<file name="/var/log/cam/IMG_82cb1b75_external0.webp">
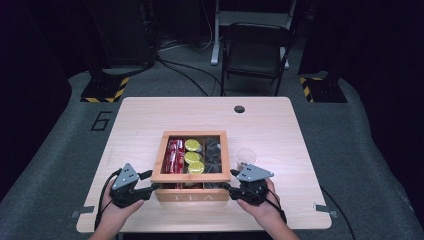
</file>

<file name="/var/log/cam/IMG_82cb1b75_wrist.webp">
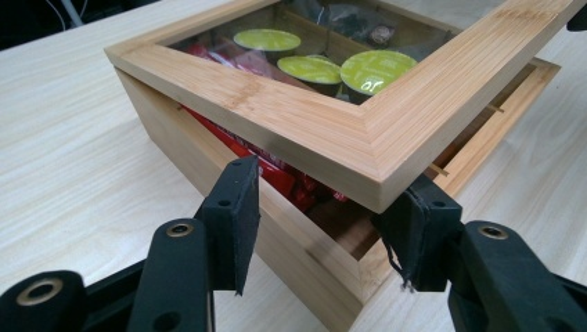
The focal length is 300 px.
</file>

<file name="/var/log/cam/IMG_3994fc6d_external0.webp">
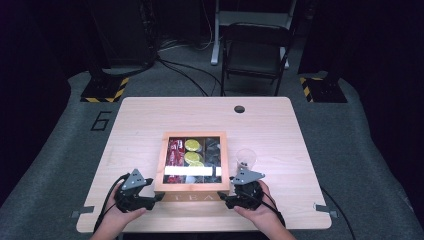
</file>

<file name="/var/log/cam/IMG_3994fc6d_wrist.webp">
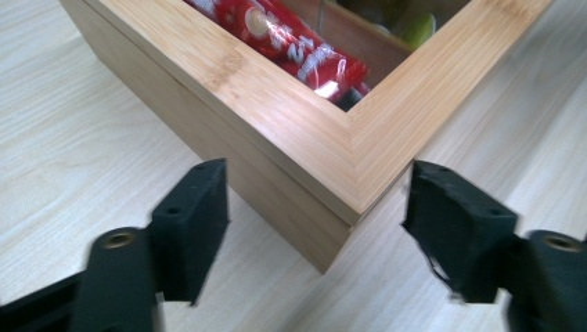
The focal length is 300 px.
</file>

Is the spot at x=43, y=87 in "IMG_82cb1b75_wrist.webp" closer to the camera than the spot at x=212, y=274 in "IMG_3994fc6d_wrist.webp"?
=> no
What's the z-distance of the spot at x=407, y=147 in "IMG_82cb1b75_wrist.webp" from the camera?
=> about 76 millimeters
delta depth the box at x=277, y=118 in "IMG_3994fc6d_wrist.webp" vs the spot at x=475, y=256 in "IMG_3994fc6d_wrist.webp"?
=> about 24 millimeters
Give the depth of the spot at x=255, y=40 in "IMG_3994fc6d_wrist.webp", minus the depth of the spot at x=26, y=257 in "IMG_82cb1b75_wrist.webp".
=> -75 millimeters
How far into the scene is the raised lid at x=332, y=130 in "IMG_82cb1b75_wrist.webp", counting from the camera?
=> about 85 millimeters
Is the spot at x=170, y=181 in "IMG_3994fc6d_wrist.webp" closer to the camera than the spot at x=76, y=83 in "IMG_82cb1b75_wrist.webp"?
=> yes
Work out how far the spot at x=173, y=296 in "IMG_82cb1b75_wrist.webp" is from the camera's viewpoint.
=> about 51 millimeters
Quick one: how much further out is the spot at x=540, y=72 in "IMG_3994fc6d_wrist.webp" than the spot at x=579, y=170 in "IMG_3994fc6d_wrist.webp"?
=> about 42 millimeters
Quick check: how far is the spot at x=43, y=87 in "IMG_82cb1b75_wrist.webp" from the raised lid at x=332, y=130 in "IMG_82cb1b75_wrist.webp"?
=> about 383 millimeters
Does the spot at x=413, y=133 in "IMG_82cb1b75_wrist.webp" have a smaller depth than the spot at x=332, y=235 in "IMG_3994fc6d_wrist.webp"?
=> yes
